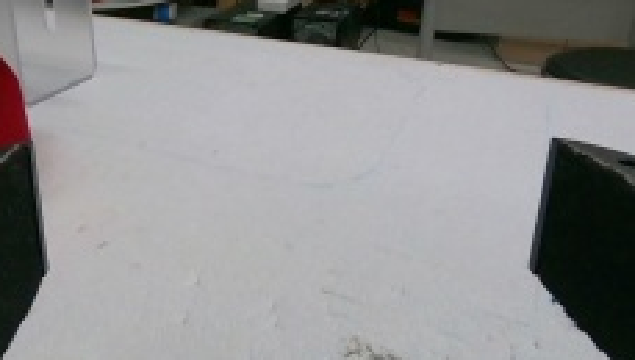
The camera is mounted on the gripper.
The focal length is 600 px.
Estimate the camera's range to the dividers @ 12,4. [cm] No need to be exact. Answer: 30
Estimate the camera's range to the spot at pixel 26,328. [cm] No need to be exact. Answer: 18
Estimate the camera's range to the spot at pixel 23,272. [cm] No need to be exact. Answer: 9
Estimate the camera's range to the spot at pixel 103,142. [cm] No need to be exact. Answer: 29
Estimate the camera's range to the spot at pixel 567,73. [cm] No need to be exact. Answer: 115
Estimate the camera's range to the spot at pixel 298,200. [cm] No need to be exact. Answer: 26
